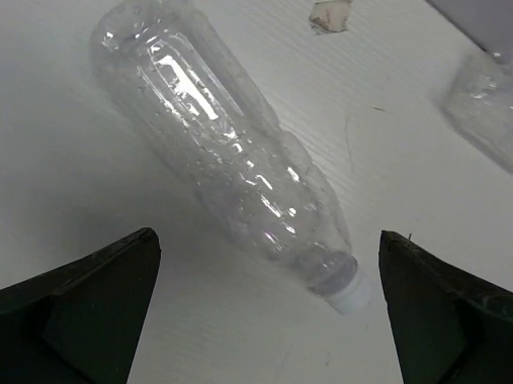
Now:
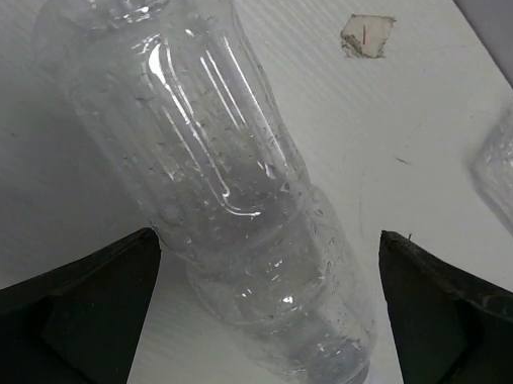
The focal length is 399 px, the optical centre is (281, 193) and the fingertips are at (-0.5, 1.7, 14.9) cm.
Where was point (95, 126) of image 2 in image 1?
[129, 109]
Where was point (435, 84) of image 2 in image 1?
[396, 44]
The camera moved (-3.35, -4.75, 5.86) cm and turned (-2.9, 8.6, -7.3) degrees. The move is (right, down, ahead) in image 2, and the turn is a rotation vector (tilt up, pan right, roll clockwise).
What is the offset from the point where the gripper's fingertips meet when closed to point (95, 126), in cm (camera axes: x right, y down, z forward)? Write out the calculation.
In image 1: (129, 109)
Lens distortion: small
With the camera's turn undone = (129, 109) rotated by (2.9, -8.6, 7.3) degrees = (68, 56)
Parallax in y = 56 - 126 = -70 px
Pixels from centre = 56 - 193 = -137 px
Depth = (focal length * move down - pixels from centre * move ahead) / parallax = (399 * (-4.75) - (-137) * 5.86) / (-70) = (-1895.25 - (-802.82)) / (-70) = -1092.43 / (-70) = 15.6 cm
Right of the camera = (x - centre x) * depth / focal length = (95 - 281) * 15.6 / 399 = -7.3 cm
Down from the camera = (y - centre y) * depth / focal length = (126 - 193) * 15.6 / 399 = -2.6 cm
From the fingertips = (right, down, depth) - fingertips = (-7.3, -2.6, 15.6) - (-0.5, 1.7, 14.9) = (-6.8, -4.3, 0.7) cm
Would closing now pinch that exact spot? no
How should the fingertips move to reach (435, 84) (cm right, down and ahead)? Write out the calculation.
In image 1: (396, 44)
Lens distortion: small
With the camera's turn undone = (396, 44) rotated by (2.9, -8.6, 7.3) degrees = (354, 38)
Parallax in x = 354 - 435 = -81 px
Pixels from centre = 354 - 281 = 73 px
Depth = (focal length * move right - pixels from centre * move ahead) / parallax = (399 * (-3.35) - 73 * 5.86) / (-81) = (-1336.65 - 427.78) / (-81) = -1764.43 / (-81) = 21.8 cm
Right of the camera = (x - centre x) * depth / focal length = (435 - 281) * 21.8 / 399 = 8.4 cm
Down from the camera = (y - centre y) * depth / focal length = (84 - 193) * 21.8 / 399 = -6.0 cm
From the fingertips = (right, down, depth) - fingertips = (8.4, -6.0, 21.8) - (-0.5, 1.7, 14.9) = (8.9, -7.7, 6.9) cm
Would closing now pinch that exact spot? no
